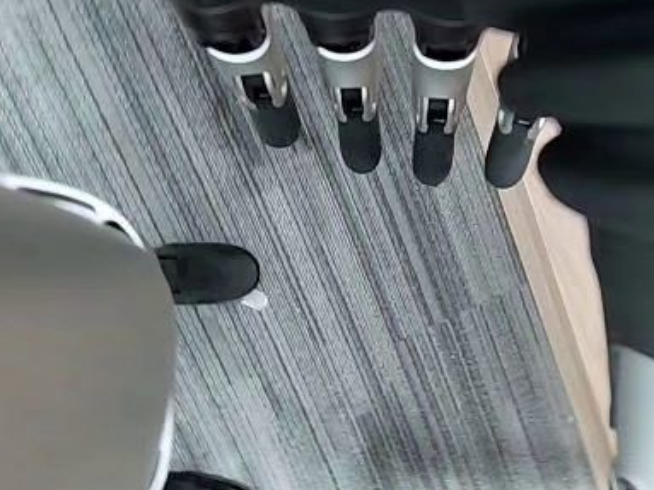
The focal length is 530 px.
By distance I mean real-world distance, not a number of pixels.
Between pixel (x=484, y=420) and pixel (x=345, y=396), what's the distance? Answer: About 19.1 cm
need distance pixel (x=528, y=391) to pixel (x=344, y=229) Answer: About 32.9 cm
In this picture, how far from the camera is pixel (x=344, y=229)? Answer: About 64.1 cm
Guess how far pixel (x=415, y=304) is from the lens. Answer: About 65.2 cm
